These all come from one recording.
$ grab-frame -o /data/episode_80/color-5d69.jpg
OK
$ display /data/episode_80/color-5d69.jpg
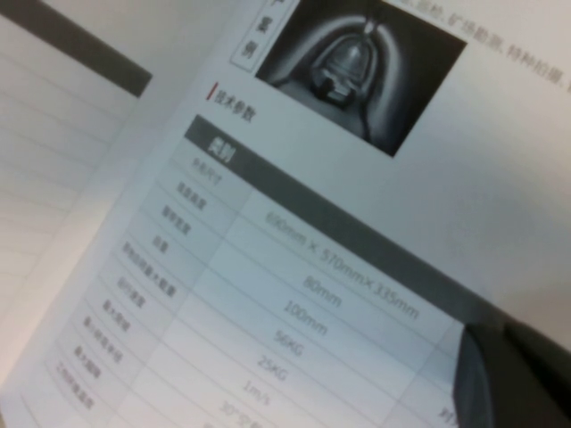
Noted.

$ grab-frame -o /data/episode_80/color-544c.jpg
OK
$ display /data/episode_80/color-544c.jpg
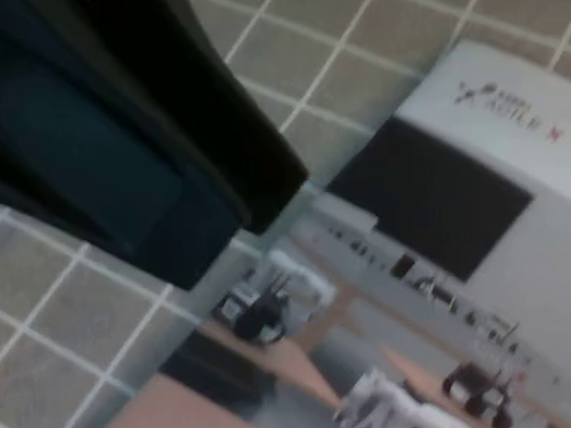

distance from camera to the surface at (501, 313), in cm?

37.3

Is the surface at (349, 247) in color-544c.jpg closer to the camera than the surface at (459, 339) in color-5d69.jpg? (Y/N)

N

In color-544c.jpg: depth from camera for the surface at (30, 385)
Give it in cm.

41.0

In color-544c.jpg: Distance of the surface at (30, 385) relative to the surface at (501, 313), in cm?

20.7

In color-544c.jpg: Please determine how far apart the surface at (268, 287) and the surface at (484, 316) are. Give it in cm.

9.3

